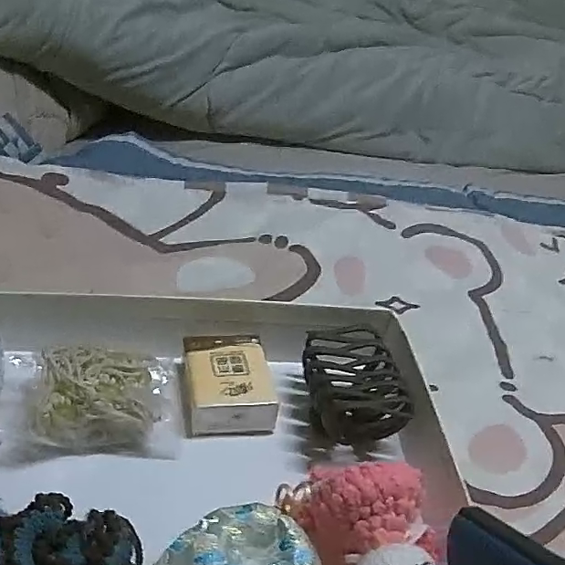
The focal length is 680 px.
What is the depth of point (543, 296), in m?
0.588
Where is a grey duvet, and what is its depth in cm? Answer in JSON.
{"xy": [362, 52], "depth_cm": 81.1}
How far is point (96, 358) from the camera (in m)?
0.431
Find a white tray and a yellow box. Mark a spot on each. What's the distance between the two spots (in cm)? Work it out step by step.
White tray: pixel (170, 304), depth ~ 46.5 cm
Yellow box: pixel (229, 395), depth ~ 42.4 cm
Gap across the image ~ 7.2 cm
Depth gap = 46.5 - 42.4 = 4.1 cm
Straight-line distance = sqrt(gap across the image**2 + depth gap**2) = sqrt(7.2**2 + 4.1**2) = 8.3 cm
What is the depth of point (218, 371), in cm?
44.0
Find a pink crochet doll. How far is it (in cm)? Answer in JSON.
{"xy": [384, 554], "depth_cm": 31.3}
